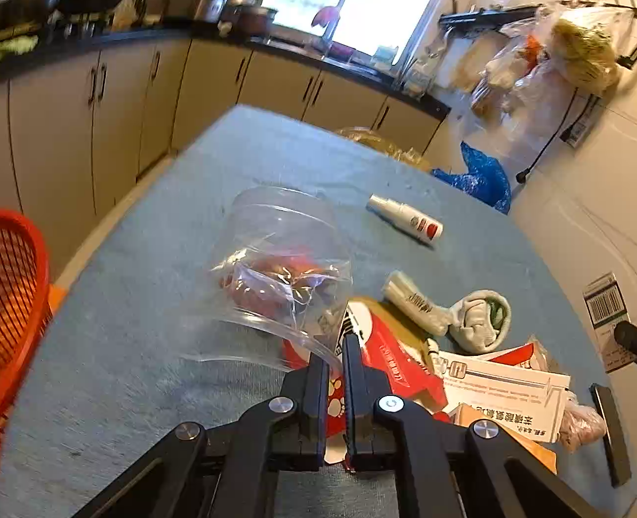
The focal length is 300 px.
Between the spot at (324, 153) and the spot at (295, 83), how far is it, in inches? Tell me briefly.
The real-world distance between the spot at (295, 83) and the spot at (324, 153) is approximately 46.2 inches.
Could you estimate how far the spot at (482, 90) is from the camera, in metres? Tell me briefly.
The spot at (482, 90) sits 1.018 metres from the camera.
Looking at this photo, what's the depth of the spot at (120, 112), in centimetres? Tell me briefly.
The spot at (120, 112) is at a depth of 91.7 centimetres.
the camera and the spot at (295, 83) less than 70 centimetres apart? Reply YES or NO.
NO
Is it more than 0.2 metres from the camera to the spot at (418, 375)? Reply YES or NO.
NO
